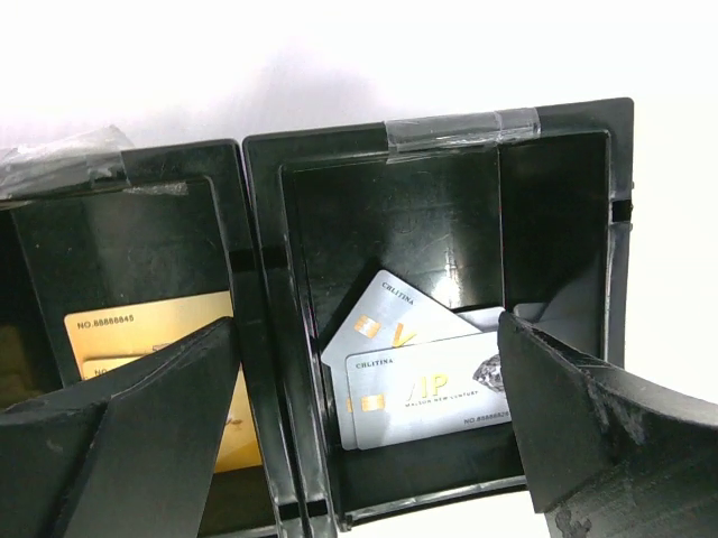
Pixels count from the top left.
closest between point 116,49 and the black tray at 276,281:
The black tray at 276,281
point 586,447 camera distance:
3.4 inches
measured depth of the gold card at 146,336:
7.7 inches
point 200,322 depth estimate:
7.7 inches
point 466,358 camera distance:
8.4 inches
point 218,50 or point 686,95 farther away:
Point 686,95
